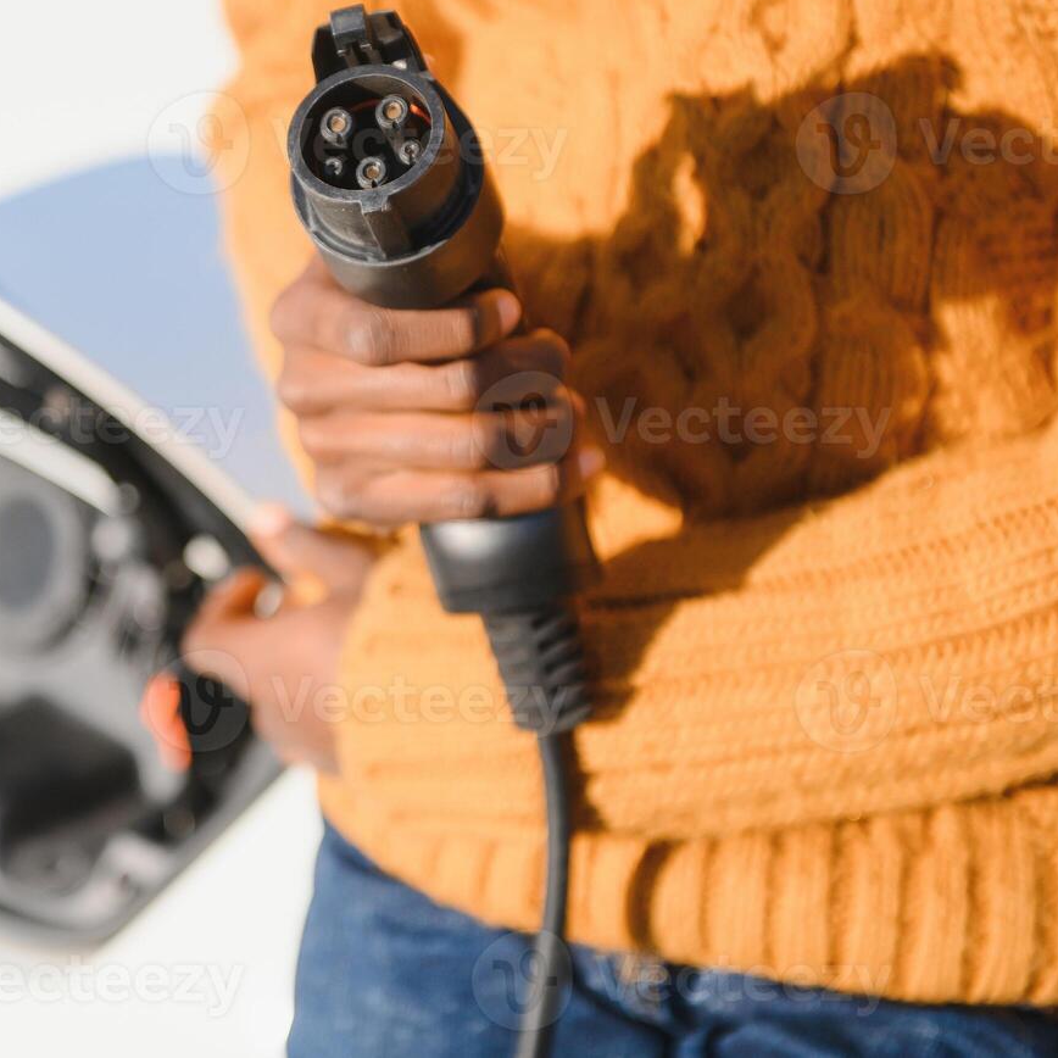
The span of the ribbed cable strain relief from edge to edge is 23 mm.
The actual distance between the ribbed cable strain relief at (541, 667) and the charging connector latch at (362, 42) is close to 179 mm.
